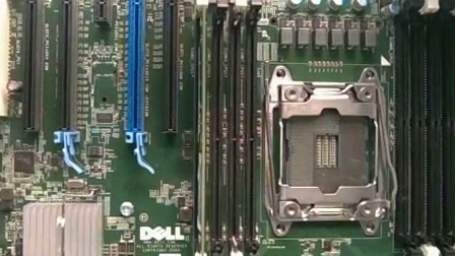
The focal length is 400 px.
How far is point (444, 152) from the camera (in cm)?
24.9
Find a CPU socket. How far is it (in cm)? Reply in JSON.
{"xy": [325, 158], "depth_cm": 24.7}
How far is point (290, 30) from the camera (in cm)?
24.4
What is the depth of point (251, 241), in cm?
24.0
